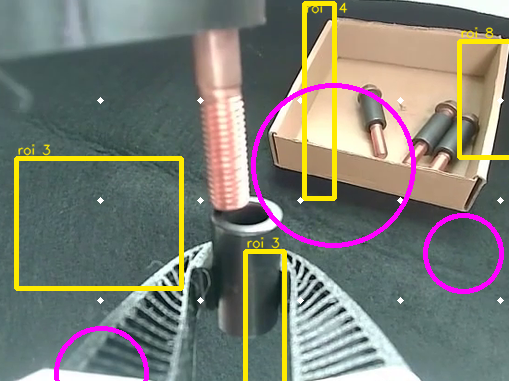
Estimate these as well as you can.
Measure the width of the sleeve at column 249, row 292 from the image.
1.9cm
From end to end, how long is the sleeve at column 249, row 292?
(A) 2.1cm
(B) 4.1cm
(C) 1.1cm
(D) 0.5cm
(B)
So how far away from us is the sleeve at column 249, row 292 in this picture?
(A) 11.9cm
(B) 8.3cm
(A)
